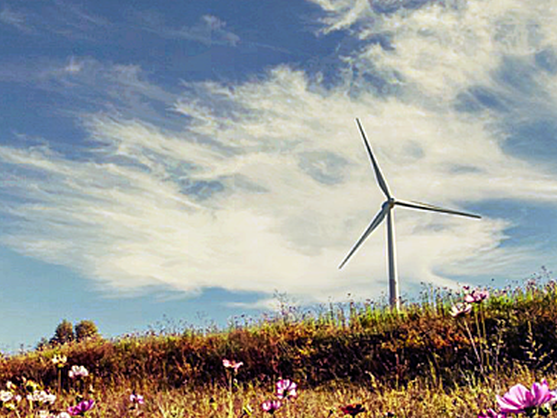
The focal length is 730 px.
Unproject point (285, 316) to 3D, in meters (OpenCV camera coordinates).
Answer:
(0.04, 1.81, 12.93)

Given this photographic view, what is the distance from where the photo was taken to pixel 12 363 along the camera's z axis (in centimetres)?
1004

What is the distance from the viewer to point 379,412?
22.2ft

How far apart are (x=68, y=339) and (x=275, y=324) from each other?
3622mm

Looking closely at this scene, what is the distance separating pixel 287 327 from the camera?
1223cm

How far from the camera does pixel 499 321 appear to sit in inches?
436

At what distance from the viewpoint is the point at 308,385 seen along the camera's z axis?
416 inches

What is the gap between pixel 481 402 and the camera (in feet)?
19.2

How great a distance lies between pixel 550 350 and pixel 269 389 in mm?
3688

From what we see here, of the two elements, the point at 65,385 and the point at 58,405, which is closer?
the point at 58,405

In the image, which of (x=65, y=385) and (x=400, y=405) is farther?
(x=65, y=385)

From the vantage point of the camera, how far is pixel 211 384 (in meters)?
10.6

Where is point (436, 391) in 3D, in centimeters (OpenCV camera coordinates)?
(164, 199, 872)

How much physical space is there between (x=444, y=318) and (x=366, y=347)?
1266 mm

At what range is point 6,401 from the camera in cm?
367

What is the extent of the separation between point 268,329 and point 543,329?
3.92 metres

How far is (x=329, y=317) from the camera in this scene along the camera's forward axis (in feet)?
42.1

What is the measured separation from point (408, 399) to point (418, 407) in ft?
1.90

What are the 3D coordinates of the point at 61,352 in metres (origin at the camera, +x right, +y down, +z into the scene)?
(-3.42, 2.26, 11.21)

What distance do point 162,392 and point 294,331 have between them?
2893 millimetres
